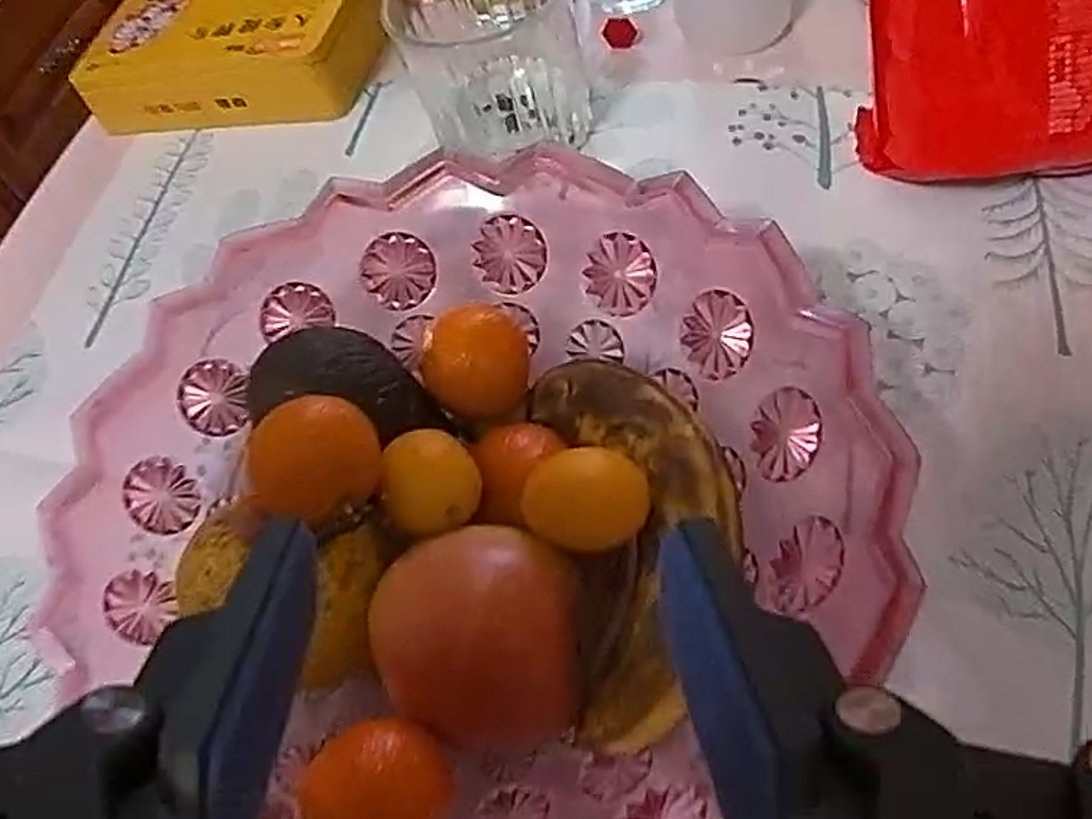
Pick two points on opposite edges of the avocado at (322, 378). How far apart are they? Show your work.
Real size ≈ 6.1 cm
Edge pixels: (252, 366), (428, 396)
Apparent size = √((428 - 252)² + (396 - 366)²) = 179 px
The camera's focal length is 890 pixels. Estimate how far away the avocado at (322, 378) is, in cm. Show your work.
Depth = focal length · real size / apparent size = 890 · 6.1 / 179 = 30.3 cm
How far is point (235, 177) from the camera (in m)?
0.46
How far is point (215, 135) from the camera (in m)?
0.49
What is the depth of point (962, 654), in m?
0.24
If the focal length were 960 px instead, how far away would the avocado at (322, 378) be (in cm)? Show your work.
Depth = focal length · real size / apparent size = 960 · 6.1 / 179 = 32.7 cm
